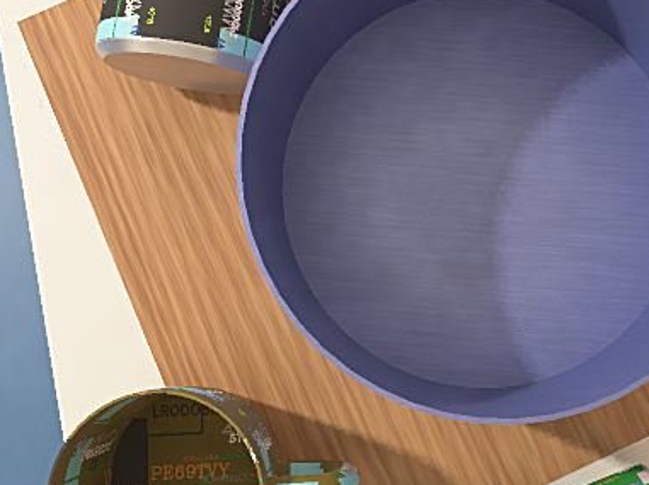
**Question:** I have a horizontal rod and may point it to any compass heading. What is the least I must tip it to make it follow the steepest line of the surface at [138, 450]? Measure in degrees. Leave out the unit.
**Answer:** 0

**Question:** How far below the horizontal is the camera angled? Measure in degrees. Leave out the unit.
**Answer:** 84

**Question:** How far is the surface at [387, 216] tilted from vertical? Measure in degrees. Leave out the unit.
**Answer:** 90

